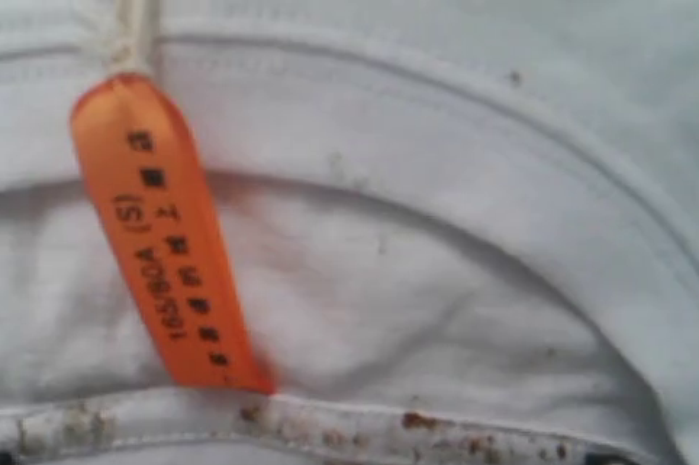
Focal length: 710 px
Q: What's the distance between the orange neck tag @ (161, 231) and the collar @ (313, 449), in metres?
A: They're about 0.044 m apart.
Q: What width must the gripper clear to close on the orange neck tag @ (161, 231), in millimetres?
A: I'd put it at 14 mm.
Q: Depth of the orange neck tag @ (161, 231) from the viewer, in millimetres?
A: Depth: 95 mm.
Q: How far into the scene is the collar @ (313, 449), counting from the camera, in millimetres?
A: It's about 115 mm away.
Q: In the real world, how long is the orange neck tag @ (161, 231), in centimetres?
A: I make the orange neck tag @ (161, 231) about 4.6 cm.
